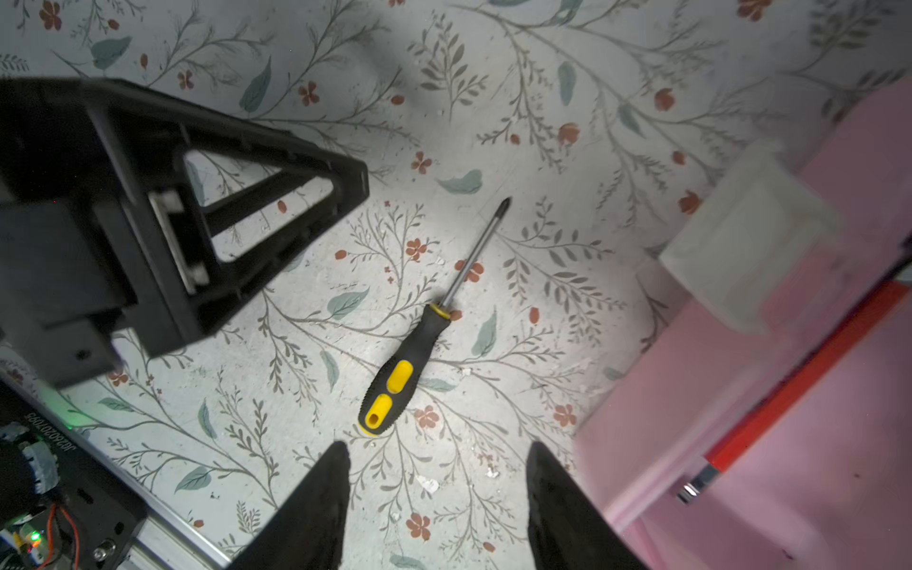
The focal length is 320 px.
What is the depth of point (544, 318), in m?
0.20
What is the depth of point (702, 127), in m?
0.18
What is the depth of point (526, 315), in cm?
19.8
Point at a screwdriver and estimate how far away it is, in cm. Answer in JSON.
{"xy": [394, 384], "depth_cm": 18.7}
